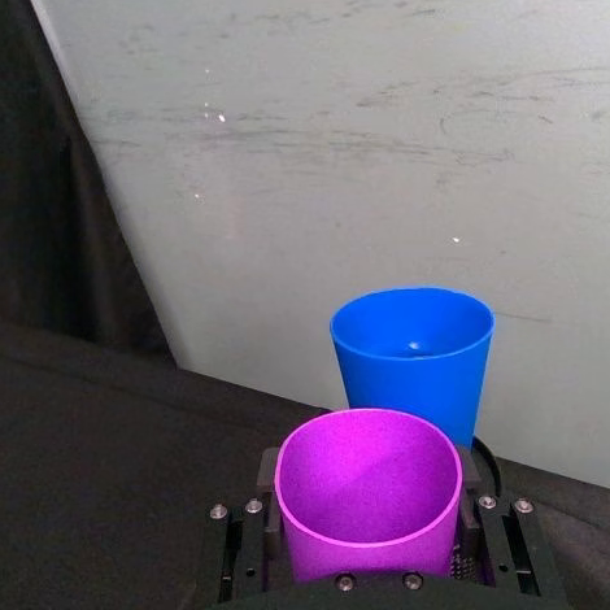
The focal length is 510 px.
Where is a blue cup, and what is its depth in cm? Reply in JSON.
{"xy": [412, 344], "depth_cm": 23.1}
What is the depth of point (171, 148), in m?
0.757
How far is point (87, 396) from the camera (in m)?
0.483
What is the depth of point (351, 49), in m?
0.546
